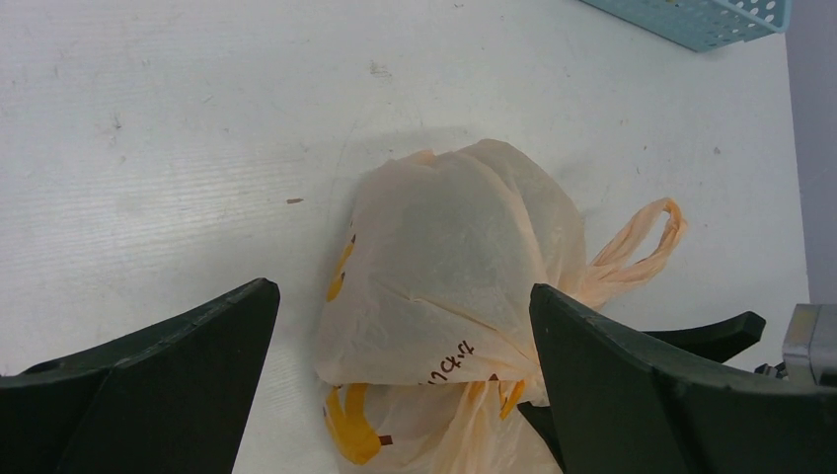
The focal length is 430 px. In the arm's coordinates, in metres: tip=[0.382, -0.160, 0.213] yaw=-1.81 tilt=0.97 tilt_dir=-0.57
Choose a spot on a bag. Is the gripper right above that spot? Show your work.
Bag: pixel (466, 227)
Going straight down, the gripper lands at: (301, 265)
Offset right in the picture: about 0.066 m
Offset up in the picture: about 0.026 m
Picture right, in the arm's axes = (cos(yaw), sin(yaw)) = (cos(-1.81), sin(-1.81)) = (-0.237, -0.972)
Picture up, in the arm's axes = (-sin(yaw), cos(yaw)) = (0.972, -0.237)
Move = offset right * picture right + offset up * picture up = 0.066 * (-0.237, -0.972) + 0.026 * (0.972, -0.237) = (0.010, -0.070) m
New position = tip + move = (0.382, -0.160) + (0.010, -0.070) = (0.392, -0.230) m
Length of the move = sqrt(0.010^2 + (-0.070)^2) = 0.071 m
Lined up (within 0.02 m)? 0.071 >= 0.02, so no
